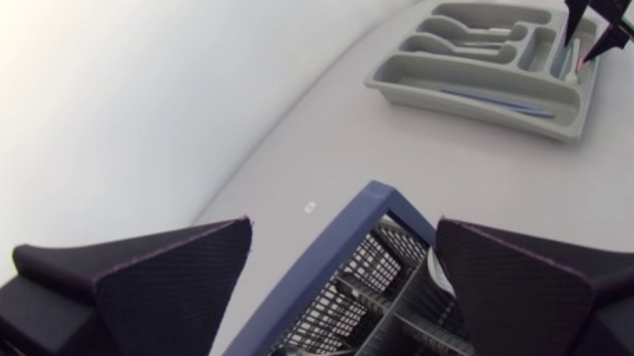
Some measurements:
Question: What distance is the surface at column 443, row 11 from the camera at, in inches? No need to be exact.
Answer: ~22 in

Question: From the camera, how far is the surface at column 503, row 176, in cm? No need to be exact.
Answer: ~33 cm

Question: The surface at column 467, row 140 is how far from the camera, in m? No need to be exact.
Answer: ~0.39 m

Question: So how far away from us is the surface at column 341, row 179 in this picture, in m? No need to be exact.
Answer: ~0.49 m

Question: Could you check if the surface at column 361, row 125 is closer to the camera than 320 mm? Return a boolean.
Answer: false

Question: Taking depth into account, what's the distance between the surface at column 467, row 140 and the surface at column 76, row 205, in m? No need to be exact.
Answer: ~0.72 m

